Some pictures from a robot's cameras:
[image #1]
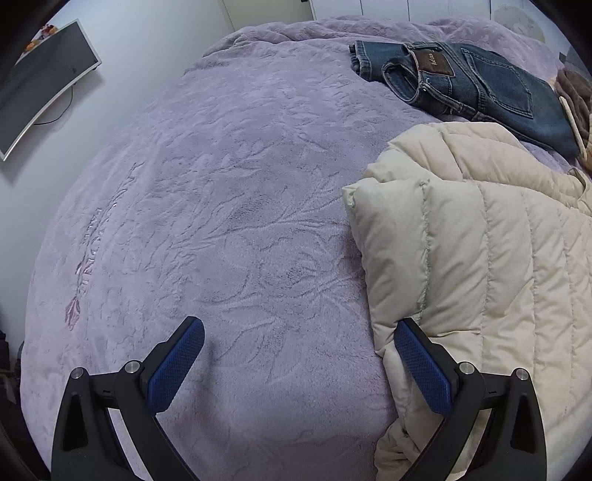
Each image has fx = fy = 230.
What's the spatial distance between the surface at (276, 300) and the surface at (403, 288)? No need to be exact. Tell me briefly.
Just about 3 inches.

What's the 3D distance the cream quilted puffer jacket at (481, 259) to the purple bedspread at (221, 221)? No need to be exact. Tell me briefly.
About 7 inches apart.

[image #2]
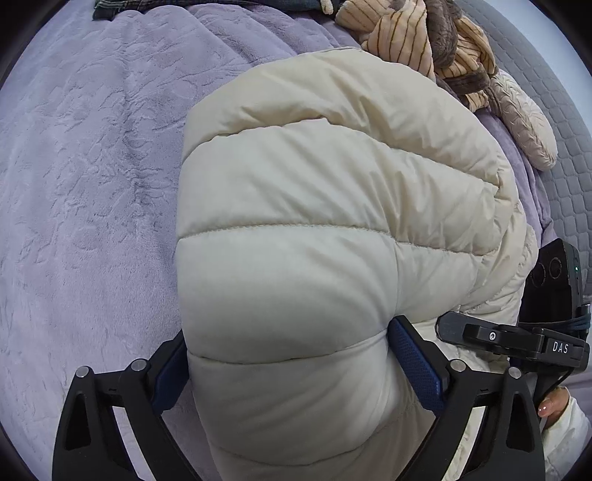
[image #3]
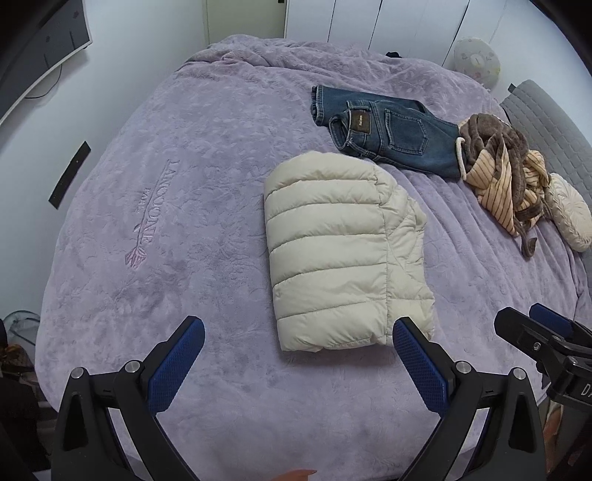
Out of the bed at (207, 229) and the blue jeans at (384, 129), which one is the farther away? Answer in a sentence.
The blue jeans are deeper.

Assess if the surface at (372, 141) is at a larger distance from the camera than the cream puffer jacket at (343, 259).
yes

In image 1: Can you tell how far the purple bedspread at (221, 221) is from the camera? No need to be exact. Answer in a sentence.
I'd say 7 inches.

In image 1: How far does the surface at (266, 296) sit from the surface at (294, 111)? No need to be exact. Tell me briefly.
approx 9 inches

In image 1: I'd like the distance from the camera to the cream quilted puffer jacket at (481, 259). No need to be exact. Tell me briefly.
Roughly 3 inches.

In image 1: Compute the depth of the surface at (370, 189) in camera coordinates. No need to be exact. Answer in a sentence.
Its depth is about 4 inches.

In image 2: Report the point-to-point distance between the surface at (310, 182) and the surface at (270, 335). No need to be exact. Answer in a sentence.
It's about 2 inches.

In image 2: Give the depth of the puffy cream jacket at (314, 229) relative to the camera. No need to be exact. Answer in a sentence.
I'd say 3 inches.

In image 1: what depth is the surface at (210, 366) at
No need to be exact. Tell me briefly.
Somewhere near 5 inches.

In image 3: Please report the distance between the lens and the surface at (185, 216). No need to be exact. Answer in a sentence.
I'd estimate 15 inches.

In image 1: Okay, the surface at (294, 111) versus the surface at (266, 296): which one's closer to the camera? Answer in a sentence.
The surface at (266, 296) is the nearer one.

